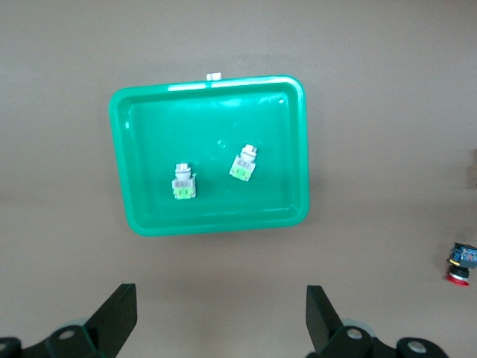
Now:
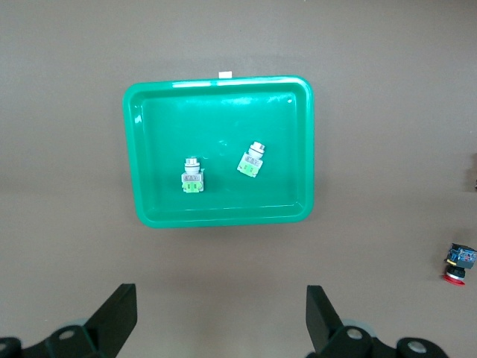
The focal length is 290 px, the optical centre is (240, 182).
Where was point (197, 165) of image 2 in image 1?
[188, 170]
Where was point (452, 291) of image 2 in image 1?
[455, 291]
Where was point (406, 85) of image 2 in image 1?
[401, 81]
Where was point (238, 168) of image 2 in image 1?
[230, 172]
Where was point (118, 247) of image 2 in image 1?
[110, 257]
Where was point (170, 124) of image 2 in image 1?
[159, 129]
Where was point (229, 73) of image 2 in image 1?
[218, 75]
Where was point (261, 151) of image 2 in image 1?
[254, 153]
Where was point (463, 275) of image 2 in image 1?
[467, 275]
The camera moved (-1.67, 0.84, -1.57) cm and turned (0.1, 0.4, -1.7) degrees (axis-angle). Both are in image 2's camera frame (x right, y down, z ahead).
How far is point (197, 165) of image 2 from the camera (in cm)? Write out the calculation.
Match in image 1: (188, 170)
Lens distortion: small
With the camera's turn undone = (188, 170) rotated by (-0.1, -0.4, 1.7) degrees = (186, 169)
Shift in x = 186 - 197 = -11 px
Pixels from centre = 186 - 240 = -54 px
Depth = (focal length * move right - pixels from centre * move ahead) / shift = (290 * (-1.67) - (-54) * (-1.57)) / (-11) = (-484.3 - 84.78) / (-11) = -569.08 / (-11) = 51.7 cm
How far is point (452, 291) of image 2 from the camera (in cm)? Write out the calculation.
Match in image 1: (455, 291)
Lens distortion: small
With the camera's turn undone = (455, 291) rotated by (-0.1, -0.4, 1.7) degrees = (449, 297)
Shift in y = 297 - 291 = 6 px, too small to triangulate
Depth by eye ≈ 61.0 cm
